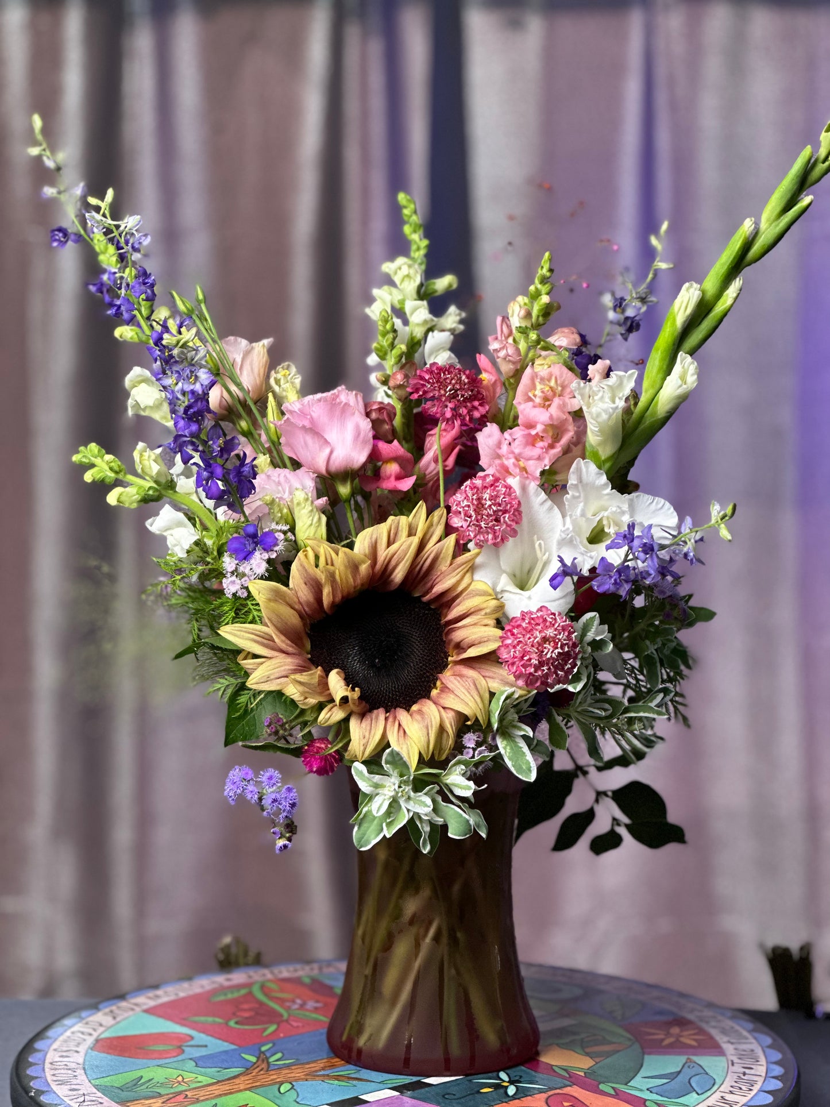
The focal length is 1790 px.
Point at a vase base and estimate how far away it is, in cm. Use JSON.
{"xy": [433, 1060], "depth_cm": 97.8}
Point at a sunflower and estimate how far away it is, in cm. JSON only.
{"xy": [382, 636], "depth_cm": 94.6}
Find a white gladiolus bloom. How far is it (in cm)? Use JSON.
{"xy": [528, 557], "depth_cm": 94.6}
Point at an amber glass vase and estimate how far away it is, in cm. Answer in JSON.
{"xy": [438, 953], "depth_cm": 98.2}
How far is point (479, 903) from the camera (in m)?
0.993
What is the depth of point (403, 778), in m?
0.906
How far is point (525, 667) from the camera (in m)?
0.896
